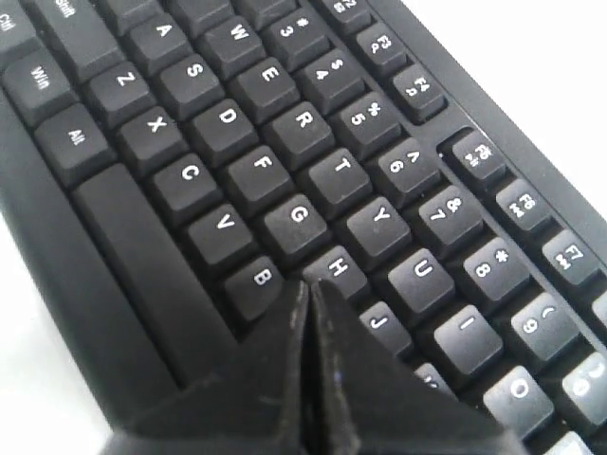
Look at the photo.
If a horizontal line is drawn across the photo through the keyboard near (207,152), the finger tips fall below it.
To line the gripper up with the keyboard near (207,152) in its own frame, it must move 1.6in up.
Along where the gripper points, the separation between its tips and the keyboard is 1.4in.
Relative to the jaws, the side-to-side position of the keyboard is 1.2in to the left.
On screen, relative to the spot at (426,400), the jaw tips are higher.
